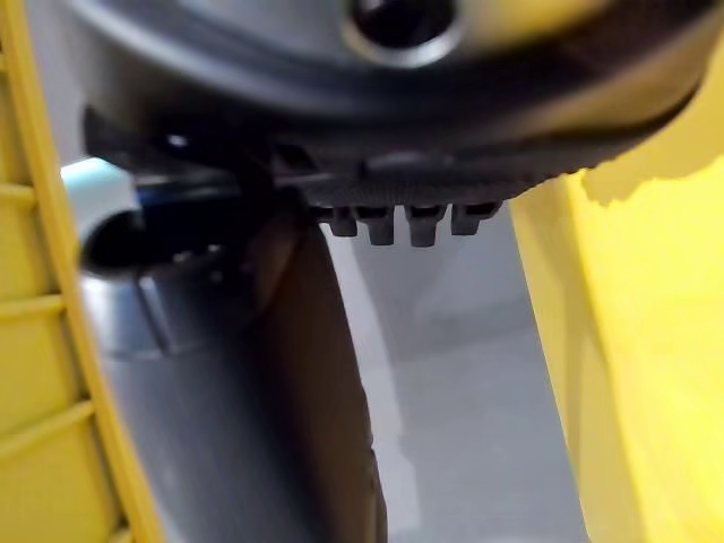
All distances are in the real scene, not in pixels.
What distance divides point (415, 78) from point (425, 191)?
0.100ft

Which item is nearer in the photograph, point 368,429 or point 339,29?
point 339,29

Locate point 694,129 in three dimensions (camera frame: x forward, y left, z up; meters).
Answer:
(0.134, -0.130, 0.059)

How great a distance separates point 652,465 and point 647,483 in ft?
0.045

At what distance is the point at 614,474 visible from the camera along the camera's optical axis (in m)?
0.182

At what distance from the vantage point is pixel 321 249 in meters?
0.066

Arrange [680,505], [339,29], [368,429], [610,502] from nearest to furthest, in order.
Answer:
[339,29] → [368,429] → [680,505] → [610,502]

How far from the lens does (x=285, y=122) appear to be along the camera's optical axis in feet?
0.169

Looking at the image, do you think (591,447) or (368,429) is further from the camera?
(591,447)

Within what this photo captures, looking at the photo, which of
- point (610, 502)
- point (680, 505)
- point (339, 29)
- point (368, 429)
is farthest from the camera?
point (610, 502)

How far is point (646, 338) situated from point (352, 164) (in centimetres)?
14.4

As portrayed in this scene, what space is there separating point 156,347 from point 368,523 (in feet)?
0.224

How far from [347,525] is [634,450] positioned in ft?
0.514

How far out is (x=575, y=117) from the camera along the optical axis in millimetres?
53

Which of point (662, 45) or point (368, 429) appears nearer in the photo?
point (662, 45)

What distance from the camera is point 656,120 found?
2.49 inches

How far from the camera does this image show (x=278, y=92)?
0.162 feet

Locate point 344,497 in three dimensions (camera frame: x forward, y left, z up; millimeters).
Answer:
(69, 5, -44)

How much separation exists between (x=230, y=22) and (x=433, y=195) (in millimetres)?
50

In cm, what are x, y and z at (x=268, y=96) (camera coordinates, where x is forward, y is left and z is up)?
(4.9, 1.5, 2.6)

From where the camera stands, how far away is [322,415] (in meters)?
0.061

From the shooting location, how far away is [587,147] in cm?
6.1

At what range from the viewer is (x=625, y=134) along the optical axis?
0.195ft
